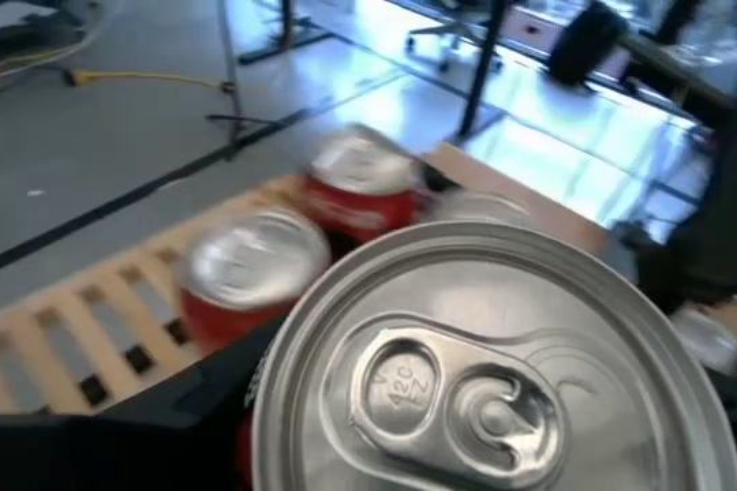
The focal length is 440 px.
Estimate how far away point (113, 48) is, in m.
2.585
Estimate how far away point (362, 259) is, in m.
0.069
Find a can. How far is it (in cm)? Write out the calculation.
Pixel: (486, 368)
Opposite edges: (266, 355), (688, 355)
Apparent size = 688 - 266 = 422 px
Real size ≈ 6.1 cm
Distance from the camera = focal length · real size / apparent size = 440 · 6.1 / 422 = 6.4 cm
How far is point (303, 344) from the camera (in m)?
0.063
